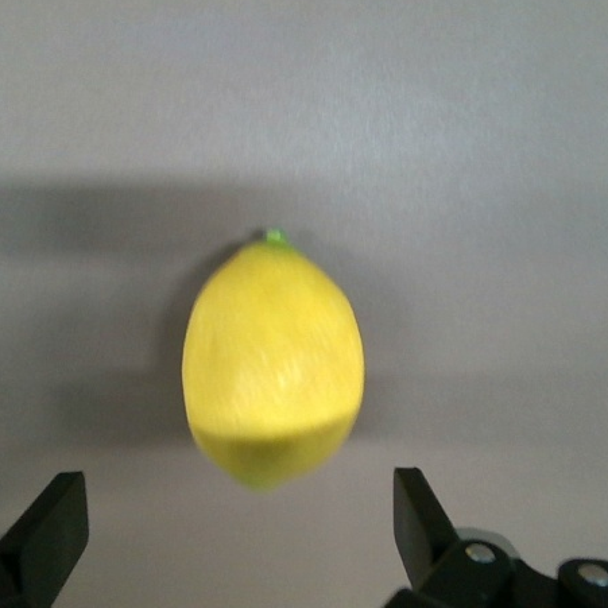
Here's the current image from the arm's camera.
<question>How far would the fingers have to move in a straight line to touch the lemon at (270, 361), in centimeters?</question>
<answer>3.9 centimetres</answer>
